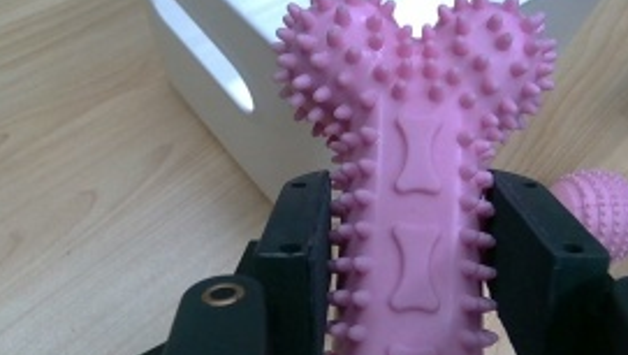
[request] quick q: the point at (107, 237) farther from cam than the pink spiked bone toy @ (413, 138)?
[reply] Yes.
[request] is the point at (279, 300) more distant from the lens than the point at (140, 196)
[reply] No.
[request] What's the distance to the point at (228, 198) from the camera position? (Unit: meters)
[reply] 0.302 m.
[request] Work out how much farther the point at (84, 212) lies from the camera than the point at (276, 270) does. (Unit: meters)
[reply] 0.217 m.
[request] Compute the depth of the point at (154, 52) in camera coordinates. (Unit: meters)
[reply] 0.350 m.
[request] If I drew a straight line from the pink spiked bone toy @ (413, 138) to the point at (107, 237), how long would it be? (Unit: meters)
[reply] 0.237 m.
